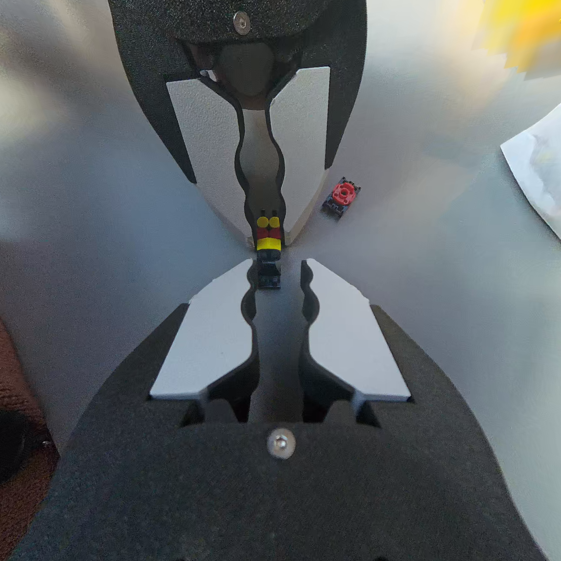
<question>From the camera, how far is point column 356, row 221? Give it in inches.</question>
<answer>7 in</answer>
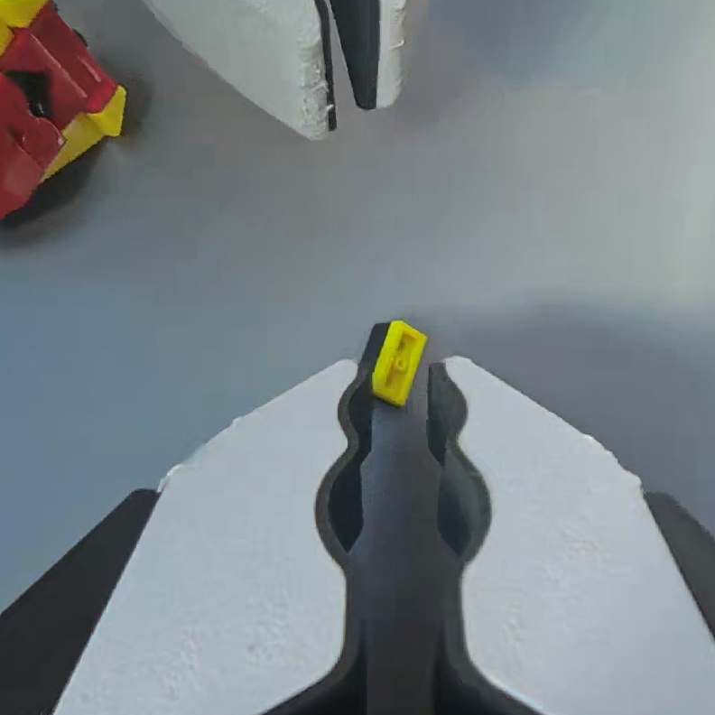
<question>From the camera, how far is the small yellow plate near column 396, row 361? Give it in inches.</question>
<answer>6 in</answer>
